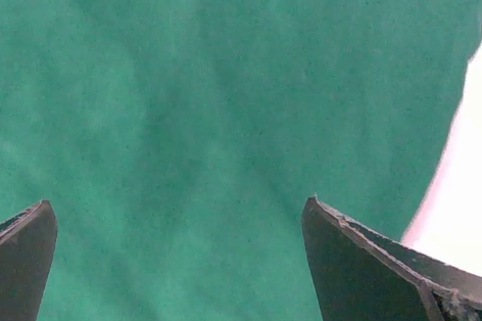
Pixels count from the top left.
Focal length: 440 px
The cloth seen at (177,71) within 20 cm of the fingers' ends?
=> Yes
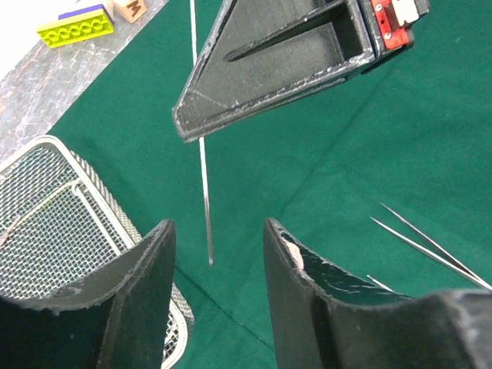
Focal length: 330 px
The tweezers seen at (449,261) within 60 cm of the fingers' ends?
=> Yes
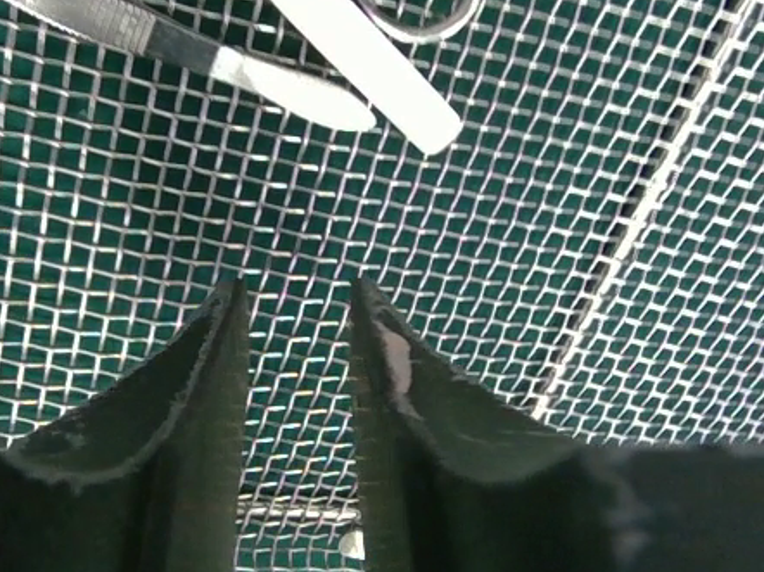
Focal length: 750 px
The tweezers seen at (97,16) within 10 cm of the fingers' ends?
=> Yes
